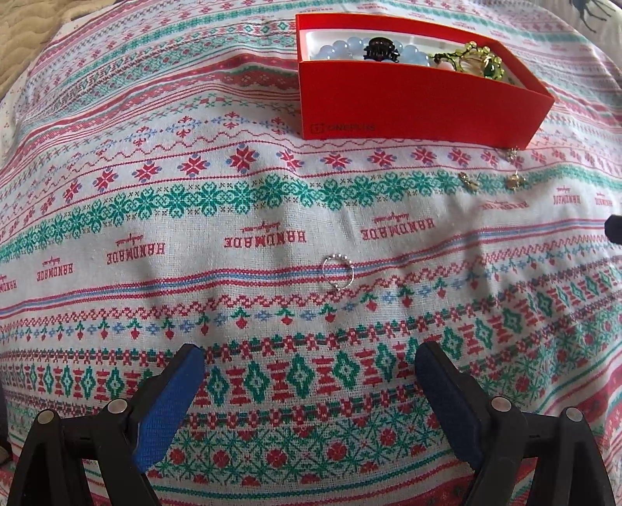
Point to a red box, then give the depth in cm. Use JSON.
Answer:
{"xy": [408, 104], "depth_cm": 14.5}

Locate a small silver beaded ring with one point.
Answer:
[337,271]

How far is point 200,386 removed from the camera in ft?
0.355

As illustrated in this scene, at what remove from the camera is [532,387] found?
96 mm

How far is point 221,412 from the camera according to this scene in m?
0.103

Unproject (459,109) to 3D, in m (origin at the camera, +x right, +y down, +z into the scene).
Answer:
(0.094, -0.096, 0.143)

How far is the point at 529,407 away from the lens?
0.092 metres

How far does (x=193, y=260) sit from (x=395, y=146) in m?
0.139

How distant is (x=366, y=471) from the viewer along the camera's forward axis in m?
0.090

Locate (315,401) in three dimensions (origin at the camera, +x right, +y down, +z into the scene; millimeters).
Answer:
(2, 55, 104)

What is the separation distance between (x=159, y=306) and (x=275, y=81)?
18.4cm

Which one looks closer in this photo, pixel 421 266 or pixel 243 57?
pixel 421 266

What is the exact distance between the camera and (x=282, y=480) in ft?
0.293

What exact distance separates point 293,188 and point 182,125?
87mm

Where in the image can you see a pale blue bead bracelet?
[338, 51]

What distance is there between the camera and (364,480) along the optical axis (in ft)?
0.288

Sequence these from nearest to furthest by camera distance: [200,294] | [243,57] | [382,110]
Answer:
[200,294], [382,110], [243,57]

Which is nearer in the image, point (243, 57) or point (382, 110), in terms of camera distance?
point (382, 110)

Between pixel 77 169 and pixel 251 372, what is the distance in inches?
7.02

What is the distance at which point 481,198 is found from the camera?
150mm
